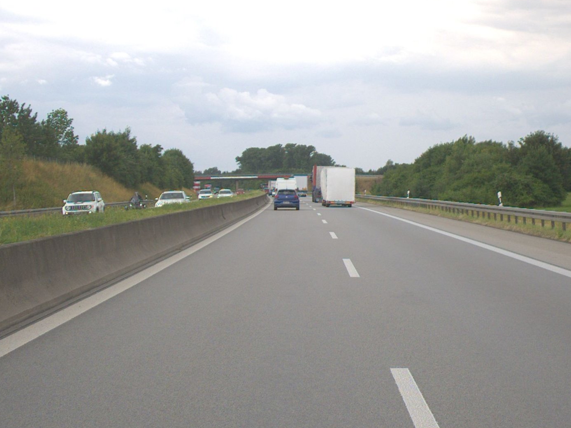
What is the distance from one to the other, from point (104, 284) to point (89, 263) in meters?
0.39

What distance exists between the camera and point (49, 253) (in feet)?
58.7

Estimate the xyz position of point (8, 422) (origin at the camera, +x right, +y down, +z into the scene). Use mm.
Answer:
(-1758, 1314, 9017)

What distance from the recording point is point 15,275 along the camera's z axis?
15802 mm

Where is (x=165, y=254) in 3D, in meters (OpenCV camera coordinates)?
(-2.44, 0.81, 28.68)

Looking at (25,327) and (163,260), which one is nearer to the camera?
(25,327)

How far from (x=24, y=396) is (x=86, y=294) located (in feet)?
30.4

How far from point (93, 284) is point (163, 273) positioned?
4.12 m

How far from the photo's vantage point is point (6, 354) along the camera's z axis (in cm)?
1264

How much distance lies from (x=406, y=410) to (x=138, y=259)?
16.1m

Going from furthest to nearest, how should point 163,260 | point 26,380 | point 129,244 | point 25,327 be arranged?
point 163,260
point 129,244
point 25,327
point 26,380

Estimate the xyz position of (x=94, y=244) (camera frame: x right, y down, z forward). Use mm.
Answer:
(-2876, 463, 21281)

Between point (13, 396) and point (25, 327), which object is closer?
point (13, 396)

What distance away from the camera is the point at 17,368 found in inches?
461

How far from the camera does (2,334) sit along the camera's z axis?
1424cm

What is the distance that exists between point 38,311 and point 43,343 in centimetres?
274

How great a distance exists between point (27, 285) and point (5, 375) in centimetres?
508

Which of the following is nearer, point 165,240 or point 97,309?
point 97,309

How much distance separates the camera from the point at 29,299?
16.1 meters

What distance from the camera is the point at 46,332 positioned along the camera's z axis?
47.2ft

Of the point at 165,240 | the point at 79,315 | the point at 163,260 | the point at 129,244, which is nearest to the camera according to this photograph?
the point at 79,315

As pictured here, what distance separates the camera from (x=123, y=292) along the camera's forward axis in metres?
19.5

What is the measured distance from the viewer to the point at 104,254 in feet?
72.7
